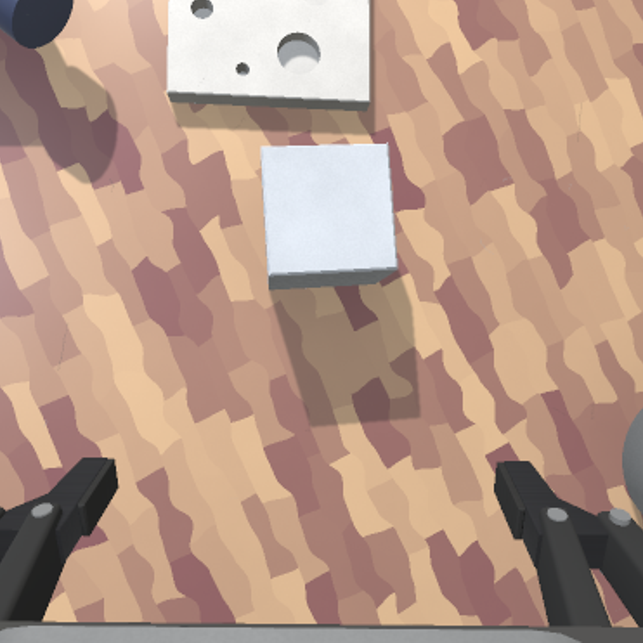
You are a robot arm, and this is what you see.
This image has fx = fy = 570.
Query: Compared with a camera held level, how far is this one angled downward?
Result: 84 deg.
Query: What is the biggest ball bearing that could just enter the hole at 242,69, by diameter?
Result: 0.006 metres.
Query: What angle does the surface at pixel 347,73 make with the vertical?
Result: 90 deg.
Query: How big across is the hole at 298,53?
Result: 0.019 metres.
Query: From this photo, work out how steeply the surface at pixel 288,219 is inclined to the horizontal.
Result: 0 deg.
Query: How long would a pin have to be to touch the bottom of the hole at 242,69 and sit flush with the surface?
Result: 0.008 metres.
